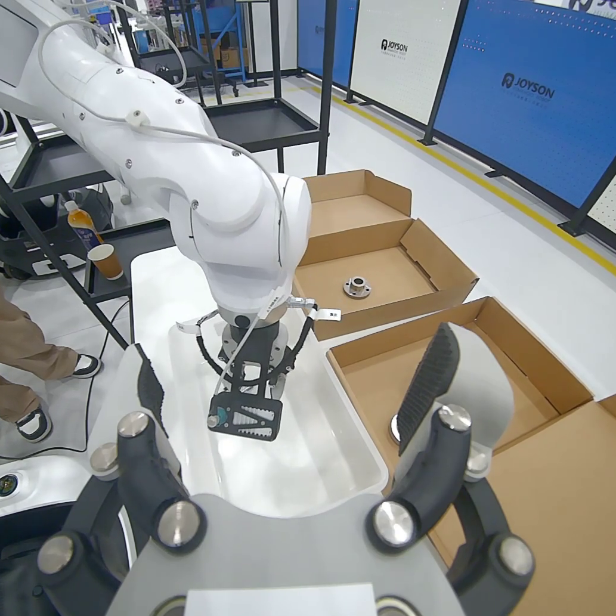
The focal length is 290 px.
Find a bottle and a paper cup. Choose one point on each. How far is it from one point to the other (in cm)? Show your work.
Bottle: at (79, 219), depth: about 93.5 cm
Paper cup: at (103, 256), depth: about 86.1 cm
Gap across the image: about 19.2 cm
Depth gap = 93.5 - 86.1 = 7.4 cm
Straight-line distance = sqrt(gap across the image^2 + depth gap^2) = sqrt(19.2^2 + 7.4^2) = 20.6 cm
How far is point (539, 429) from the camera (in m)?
0.373
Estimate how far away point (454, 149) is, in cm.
239.2
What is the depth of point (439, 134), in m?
2.356
